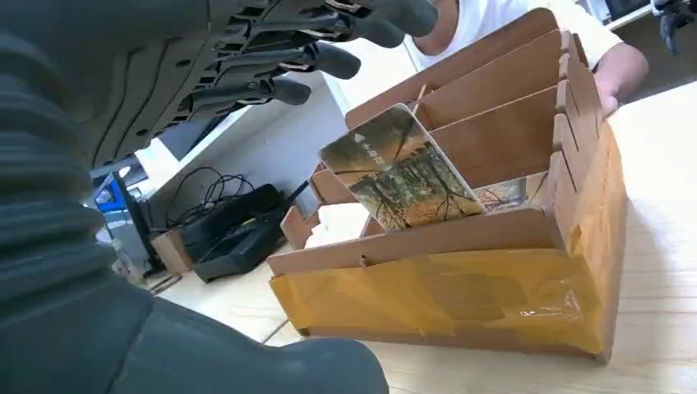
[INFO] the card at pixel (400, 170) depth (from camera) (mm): 140
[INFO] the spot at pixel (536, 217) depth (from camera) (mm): 125
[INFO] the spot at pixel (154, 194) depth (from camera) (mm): 806
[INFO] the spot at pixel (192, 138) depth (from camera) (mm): 608
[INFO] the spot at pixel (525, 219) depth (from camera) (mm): 127
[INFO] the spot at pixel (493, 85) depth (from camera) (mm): 227
